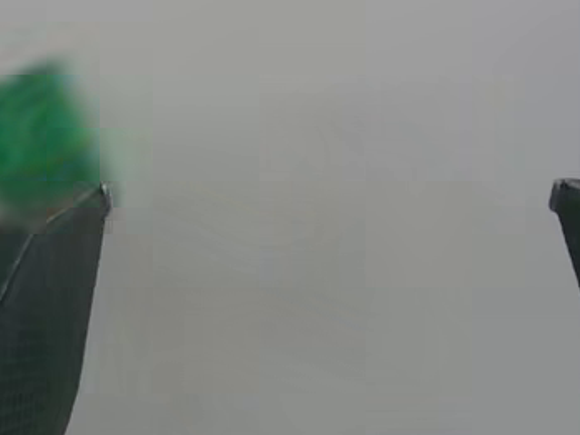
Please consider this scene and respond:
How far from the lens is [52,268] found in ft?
0.251

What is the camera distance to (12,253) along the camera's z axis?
2.70 inches

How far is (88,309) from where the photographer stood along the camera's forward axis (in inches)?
3.65

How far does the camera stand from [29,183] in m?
0.168

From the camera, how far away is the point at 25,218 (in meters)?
0.077

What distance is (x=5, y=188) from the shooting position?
0.549 feet

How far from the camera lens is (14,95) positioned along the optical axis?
17.6cm
